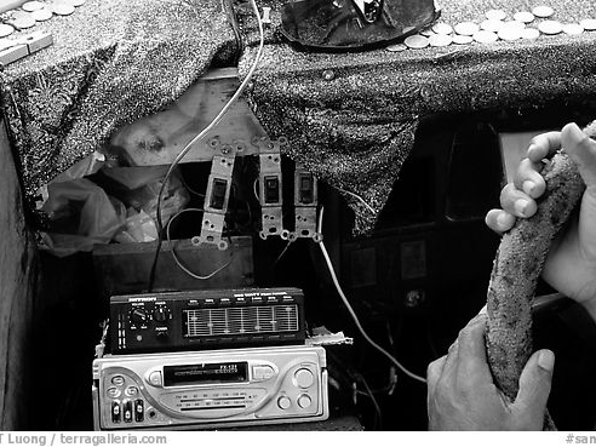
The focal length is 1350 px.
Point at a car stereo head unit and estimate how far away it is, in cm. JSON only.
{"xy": [210, 389], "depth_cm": 107.2}
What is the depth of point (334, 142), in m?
1.125
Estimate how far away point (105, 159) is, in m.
1.163
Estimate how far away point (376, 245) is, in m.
1.267
